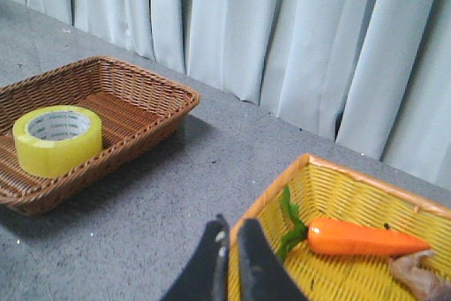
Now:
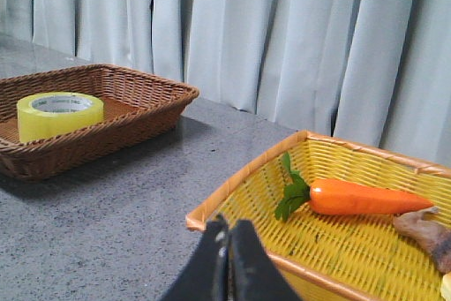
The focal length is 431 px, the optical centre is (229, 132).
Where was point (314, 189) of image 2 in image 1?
[313, 229]
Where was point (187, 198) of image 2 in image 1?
[187, 230]
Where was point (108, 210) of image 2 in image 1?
[109, 251]
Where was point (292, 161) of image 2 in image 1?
[292, 194]
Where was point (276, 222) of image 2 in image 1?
hidden
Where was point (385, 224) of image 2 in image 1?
[380, 263]
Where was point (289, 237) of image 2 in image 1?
hidden
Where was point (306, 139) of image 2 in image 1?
[308, 163]
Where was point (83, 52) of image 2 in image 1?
[80, 22]
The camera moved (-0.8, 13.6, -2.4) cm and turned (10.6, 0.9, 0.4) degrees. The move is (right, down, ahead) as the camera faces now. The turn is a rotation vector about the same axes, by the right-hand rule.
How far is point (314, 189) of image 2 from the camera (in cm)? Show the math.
In image 1: (313, 229)
Lens distortion: small
Corrected for the turn = (313, 229) rotated by (-10.6, -0.9, -0.4) degrees = (312, 316)
Shift in y = 316 − 189 = 127 px
Pixels from centre = 316 − 132 = 184 px
Depth = (focal length × move down − pixels from centre × move ahead) ÷ shift = (431 × 13.6 − 184 × (-2.4)) ÷ 127 = (5861.6 − (-441.6)) ÷ 127 = 6303.2 ÷ 127 = 49.6 cm
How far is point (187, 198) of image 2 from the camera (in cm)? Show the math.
In image 1: (187, 230)
Lens distortion: small
Corrected for the turn = (187, 230) rotated by (-10.6, -0.9, -0.4) degrees = (178, 319)
Shift in y = 319 − 198 = 121 px
Pixels from centre = 319 − 132 = 187 px
Depth = (focal length × move down − pixels from centre × move ahead) ÷ shift = (431 × 13.6 − 187 × (-2.4)) ÷ 121 = (5861.6 − (-448.8)) ÷ 121 = 6310.4 ÷ 121 = 52.2 cm
